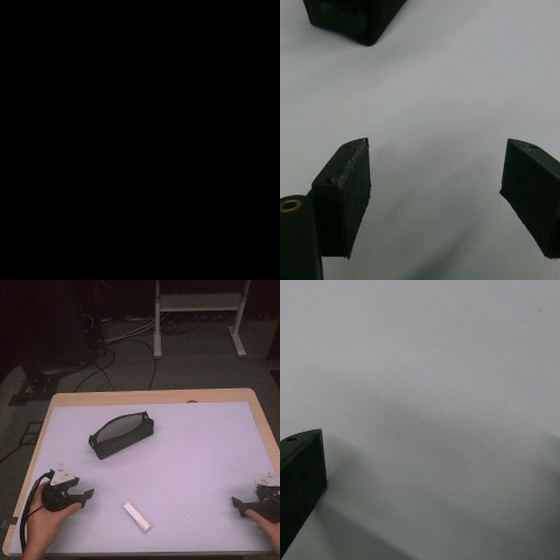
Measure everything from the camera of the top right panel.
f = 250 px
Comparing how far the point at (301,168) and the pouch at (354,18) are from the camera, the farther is the pouch at (354,18).
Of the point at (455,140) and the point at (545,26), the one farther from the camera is the point at (545,26).
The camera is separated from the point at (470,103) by 158 mm.
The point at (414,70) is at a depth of 171 mm.
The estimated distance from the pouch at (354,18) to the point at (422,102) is 70 mm.
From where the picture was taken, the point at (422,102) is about 158 mm away.
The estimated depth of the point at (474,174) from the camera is 136 mm.
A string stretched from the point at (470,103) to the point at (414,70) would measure 44 mm.
